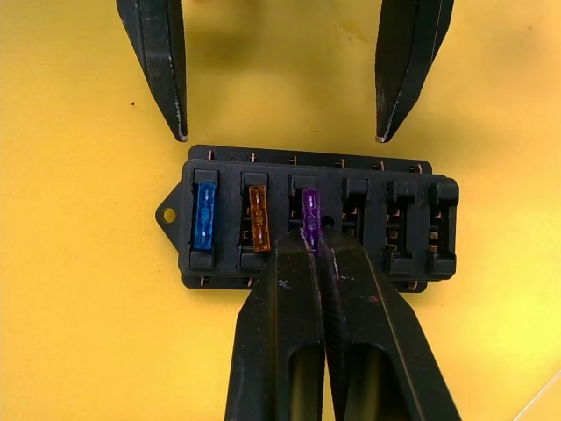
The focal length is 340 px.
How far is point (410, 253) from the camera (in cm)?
11.1
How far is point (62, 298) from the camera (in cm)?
11.9
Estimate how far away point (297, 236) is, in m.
0.097
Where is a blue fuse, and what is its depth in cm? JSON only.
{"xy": [205, 216], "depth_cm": 10.2}
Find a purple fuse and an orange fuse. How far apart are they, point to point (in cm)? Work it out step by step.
Purple fuse: pixel (310, 204), depth: about 10.8 cm
Orange fuse: pixel (257, 217), depth: about 10.2 cm
Gap across the image: about 1.7 cm
Depth gap = 10.8 - 10.2 = 0.6 cm
Straight-line distance = sqrt(gap across the image^2 + depth gap^2) = sqrt(1.7^2 + 0.6^2) = 1.8 cm
